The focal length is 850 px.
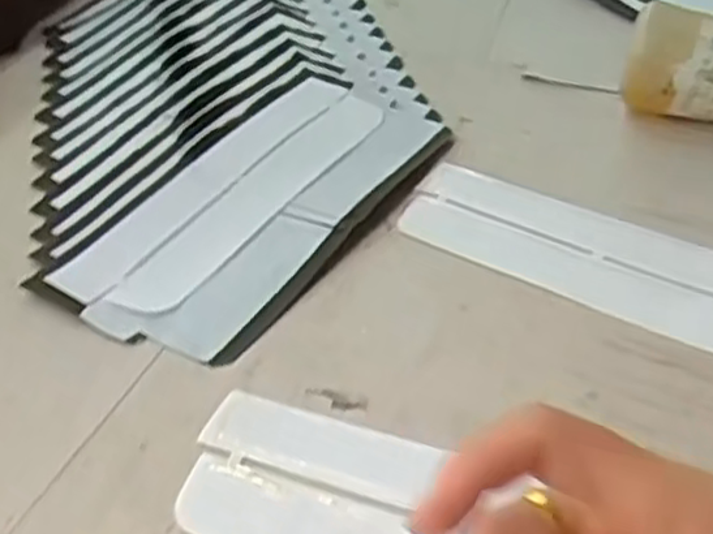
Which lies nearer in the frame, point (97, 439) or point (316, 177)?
point (97, 439)

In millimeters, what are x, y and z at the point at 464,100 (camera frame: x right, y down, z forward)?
(71, -109, 559)

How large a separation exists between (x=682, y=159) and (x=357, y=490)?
295 mm

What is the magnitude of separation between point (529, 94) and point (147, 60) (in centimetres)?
26.9

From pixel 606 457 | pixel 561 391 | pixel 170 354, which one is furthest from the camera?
pixel 170 354

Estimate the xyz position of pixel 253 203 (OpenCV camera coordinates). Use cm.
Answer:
(-5.7, -3.5, 47.6)

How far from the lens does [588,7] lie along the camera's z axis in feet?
2.22

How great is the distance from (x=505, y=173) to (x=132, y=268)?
0.22m

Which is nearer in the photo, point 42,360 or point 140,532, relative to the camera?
point 140,532

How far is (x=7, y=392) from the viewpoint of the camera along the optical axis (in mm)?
392

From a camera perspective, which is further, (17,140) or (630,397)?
(17,140)

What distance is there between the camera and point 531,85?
0.58 metres

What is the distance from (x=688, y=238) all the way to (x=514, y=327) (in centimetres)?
11.5

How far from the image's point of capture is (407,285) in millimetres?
432

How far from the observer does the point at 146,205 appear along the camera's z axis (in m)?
0.48

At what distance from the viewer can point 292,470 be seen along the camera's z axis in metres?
0.35

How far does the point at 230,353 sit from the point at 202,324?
24 mm

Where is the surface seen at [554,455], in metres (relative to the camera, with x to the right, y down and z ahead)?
(0.048, 0.046, 0.205)

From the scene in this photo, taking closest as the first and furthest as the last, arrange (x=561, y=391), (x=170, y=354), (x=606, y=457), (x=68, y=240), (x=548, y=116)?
(x=606, y=457), (x=561, y=391), (x=170, y=354), (x=68, y=240), (x=548, y=116)

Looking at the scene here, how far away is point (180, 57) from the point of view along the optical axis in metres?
0.61

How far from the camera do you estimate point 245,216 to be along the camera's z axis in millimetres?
471

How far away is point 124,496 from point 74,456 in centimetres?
3.3

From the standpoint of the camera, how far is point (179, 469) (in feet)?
1.16
